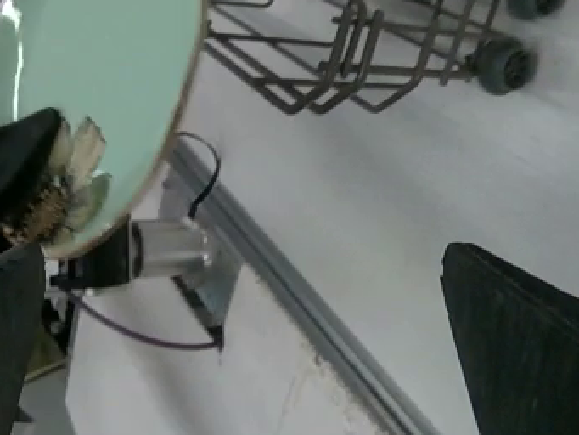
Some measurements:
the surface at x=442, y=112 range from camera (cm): 46.8
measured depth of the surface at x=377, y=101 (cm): 52.0
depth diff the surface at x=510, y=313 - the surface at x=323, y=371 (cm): -47.8
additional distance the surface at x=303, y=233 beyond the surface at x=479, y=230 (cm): 16.2
